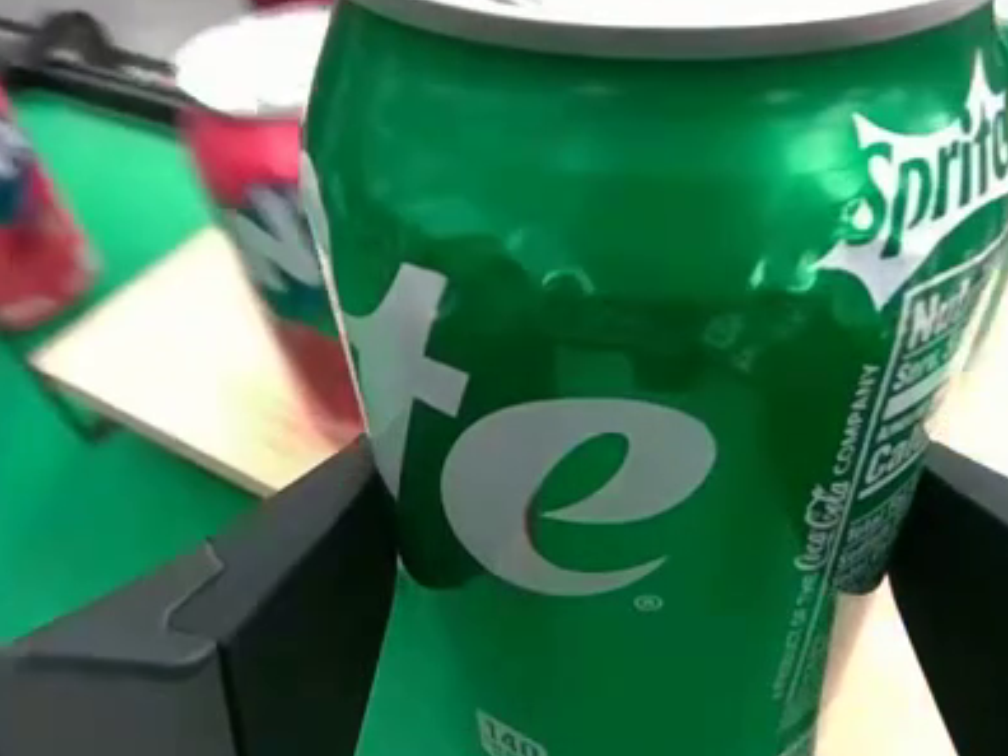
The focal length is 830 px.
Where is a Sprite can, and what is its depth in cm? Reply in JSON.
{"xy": [647, 367], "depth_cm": 6.1}
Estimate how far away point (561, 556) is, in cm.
7.4
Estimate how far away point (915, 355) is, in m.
0.07
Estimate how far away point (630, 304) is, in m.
0.06
